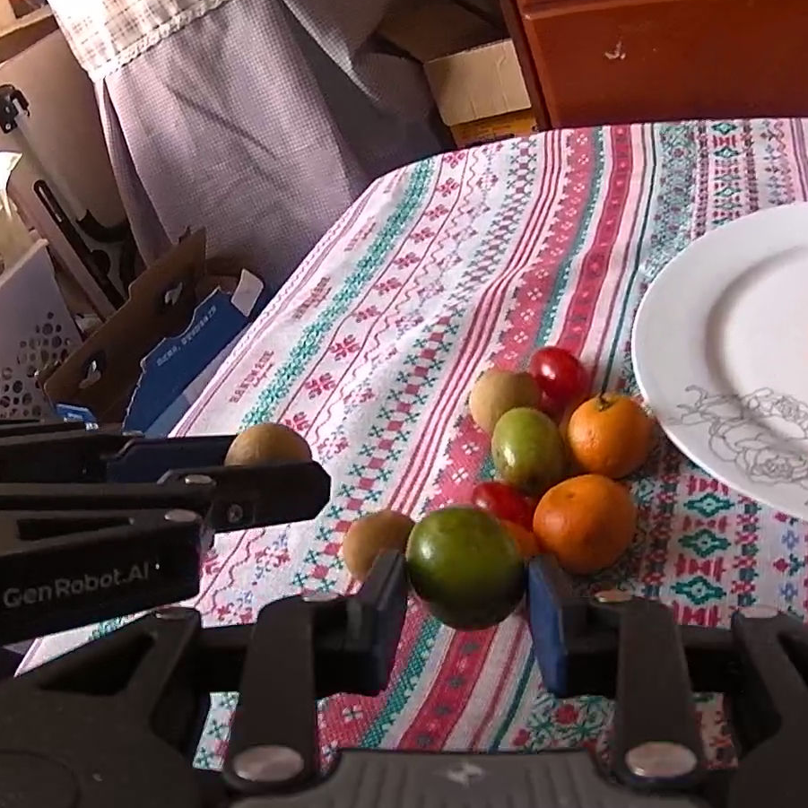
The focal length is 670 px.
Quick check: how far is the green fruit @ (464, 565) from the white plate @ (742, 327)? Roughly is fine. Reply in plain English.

About 19 cm.

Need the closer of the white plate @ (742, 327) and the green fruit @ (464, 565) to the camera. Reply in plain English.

The green fruit is in front.

